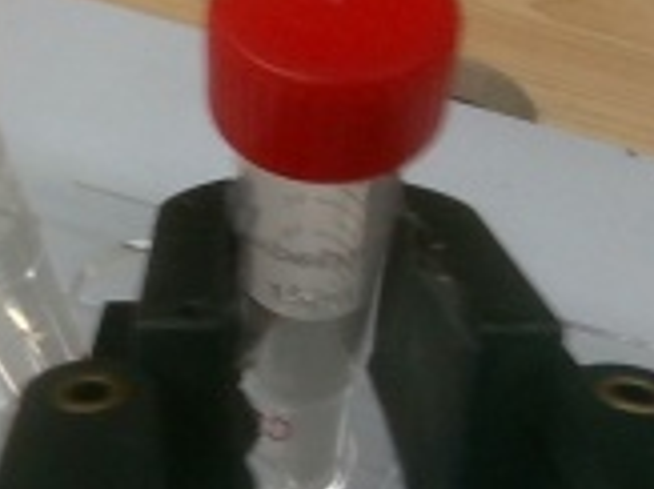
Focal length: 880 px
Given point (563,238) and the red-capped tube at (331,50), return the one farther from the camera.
point (563,238)
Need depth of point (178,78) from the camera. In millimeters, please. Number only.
242
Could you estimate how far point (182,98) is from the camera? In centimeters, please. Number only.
23.7
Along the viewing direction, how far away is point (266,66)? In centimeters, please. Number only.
5.5
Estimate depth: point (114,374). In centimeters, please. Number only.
7.0
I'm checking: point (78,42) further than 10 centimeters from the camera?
yep
